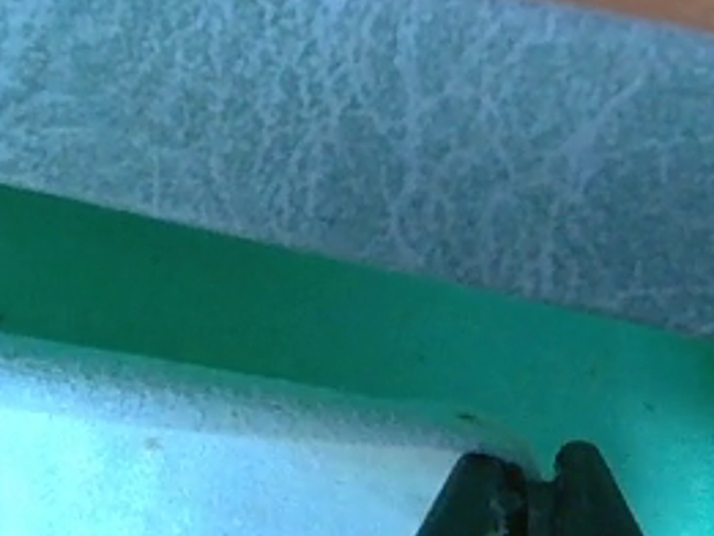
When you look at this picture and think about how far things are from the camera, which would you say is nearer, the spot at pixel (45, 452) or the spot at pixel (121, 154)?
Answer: the spot at pixel (121, 154)
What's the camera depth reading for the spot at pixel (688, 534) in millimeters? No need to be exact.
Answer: 134 millimetres
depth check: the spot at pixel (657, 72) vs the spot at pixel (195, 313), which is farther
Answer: the spot at pixel (195, 313)
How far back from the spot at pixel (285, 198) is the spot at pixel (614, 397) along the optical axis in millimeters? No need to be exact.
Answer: 75 millimetres
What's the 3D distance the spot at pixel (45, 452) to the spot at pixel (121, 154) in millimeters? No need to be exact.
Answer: 79 millimetres
